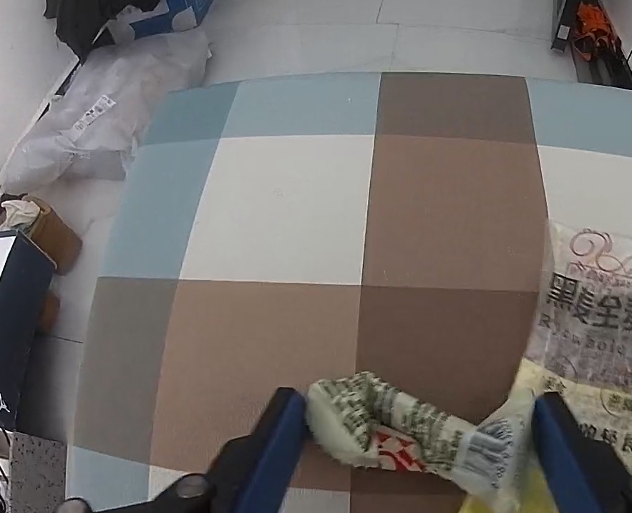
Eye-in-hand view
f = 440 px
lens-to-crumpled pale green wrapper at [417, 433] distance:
9.9 centimetres
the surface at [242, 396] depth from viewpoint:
12.9 centimetres
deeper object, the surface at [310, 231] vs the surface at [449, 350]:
the surface at [310, 231]
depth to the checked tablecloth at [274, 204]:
15.9 centimetres
